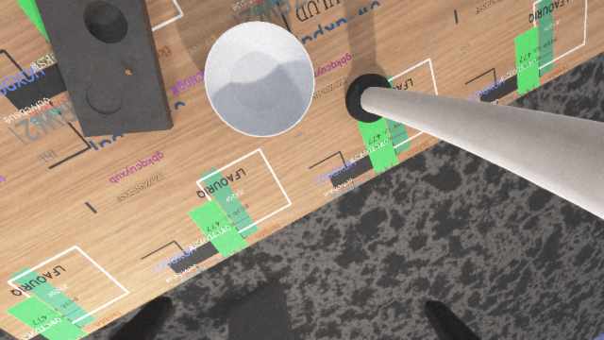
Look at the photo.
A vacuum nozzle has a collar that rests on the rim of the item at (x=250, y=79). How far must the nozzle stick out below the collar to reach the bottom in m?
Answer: 0.065 metres
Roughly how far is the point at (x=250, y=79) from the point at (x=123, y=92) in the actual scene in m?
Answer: 0.188 metres
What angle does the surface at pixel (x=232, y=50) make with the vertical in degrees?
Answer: 43°
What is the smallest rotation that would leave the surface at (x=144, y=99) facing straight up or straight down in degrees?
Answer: 0°
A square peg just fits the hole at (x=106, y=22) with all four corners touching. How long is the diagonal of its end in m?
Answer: 0.050 metres
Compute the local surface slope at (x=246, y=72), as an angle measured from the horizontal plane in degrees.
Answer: 0°
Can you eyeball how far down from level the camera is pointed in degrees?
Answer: 65°
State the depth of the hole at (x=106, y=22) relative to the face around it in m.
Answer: 0.019 metres
